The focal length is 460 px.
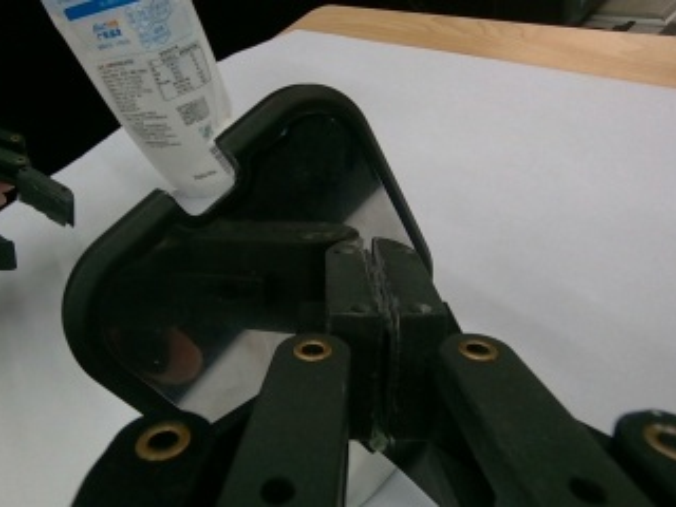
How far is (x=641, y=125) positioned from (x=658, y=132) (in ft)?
0.03

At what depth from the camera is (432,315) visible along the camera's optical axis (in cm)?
7.8

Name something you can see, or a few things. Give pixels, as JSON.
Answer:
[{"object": "lid", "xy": [233, 254]}]

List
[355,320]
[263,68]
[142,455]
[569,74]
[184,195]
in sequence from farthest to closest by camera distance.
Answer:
[263,68] > [184,195] > [569,74] > [355,320] > [142,455]

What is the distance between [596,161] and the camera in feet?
0.87

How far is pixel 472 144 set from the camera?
309mm

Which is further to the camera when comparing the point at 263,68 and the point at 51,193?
the point at 263,68

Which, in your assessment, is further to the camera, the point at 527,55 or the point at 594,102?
the point at 527,55

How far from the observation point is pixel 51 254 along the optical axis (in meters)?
0.40

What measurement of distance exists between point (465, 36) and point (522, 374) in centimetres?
45.3

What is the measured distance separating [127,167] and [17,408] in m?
0.25

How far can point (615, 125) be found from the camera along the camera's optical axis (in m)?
0.28

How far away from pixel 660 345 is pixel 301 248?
0.560 ft

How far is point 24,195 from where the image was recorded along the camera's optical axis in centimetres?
28.8

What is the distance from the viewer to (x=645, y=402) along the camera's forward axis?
180 mm

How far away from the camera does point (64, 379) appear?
0.967 ft

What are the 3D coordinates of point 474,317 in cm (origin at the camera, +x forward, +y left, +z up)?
(22.7, -6.7, -3.2)

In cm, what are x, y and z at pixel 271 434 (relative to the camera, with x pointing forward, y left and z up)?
(5.5, 0.8, -2.2)
